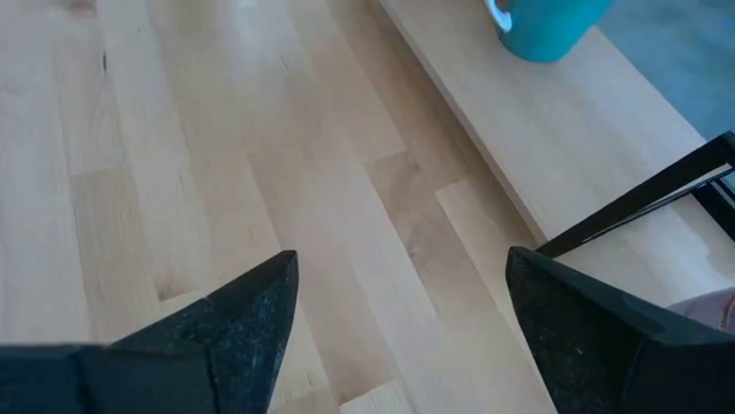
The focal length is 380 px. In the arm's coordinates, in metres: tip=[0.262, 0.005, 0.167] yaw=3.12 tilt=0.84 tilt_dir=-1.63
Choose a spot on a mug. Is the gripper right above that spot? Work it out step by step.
Mug: at (542, 24)
Where the gripper would land: (371, 349)
Offset right in the image ≈ 0.144 m
Offset up in the image ≈ 0.258 m
Image right, in the arm's axes = (cos(yaw), sin(yaw)) = (cos(3.12), sin(3.12)) = (-1.000, 0.022)
Image up, in the arm's axes = (-sin(yaw), cos(yaw)) = (-0.022, -1.000)
Move = offset right * image right + offset up * image up = 0.144 * (-1.000, 0.022) + 0.258 * (-0.022, -1.000) = (-0.150, -0.255) m
Goal = tip + move = (0.262, 0.005) + (-0.150, -0.255) = (0.112, -0.250) m
Length of the move = sqrt((-0.150)^2 + (-0.255)^2) = 0.296 m
Lined up (within 0.02 m)? 0.296 >= 0.02, so no
